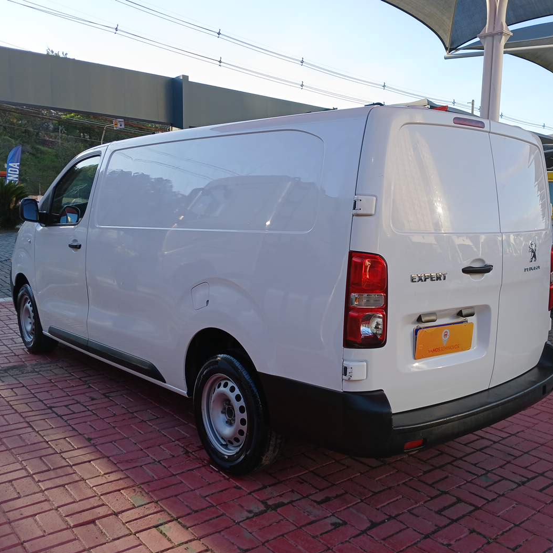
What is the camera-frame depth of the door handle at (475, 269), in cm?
269.5
